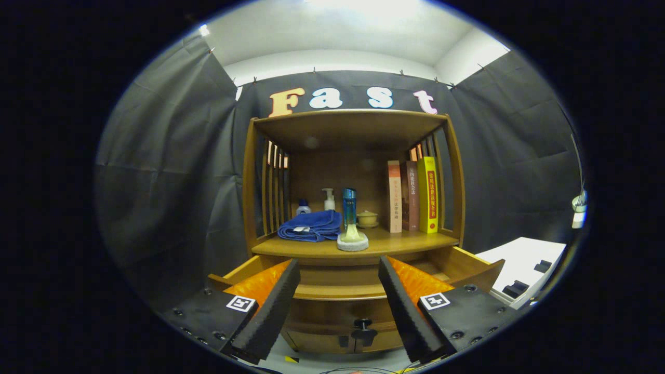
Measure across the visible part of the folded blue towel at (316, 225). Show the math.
Real span ≈ 20.6 cm
Edge pixels: (277, 230), (340, 223)
Span in pixels = √((340 - 277)² + (230 - 223)²) = 63 px
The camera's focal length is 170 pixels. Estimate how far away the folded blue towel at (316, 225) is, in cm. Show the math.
Distance = focal length × real span / span in pixels = 170 × 20.6 / 63 = 55.6 cm
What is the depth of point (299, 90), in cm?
121.4
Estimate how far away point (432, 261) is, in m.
0.471
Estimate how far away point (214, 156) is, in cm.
95.8
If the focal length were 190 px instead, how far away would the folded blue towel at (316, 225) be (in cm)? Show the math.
Distance = focal length × real span / span in pixels = 190 × 20.6 / 63 = 62.1 cm
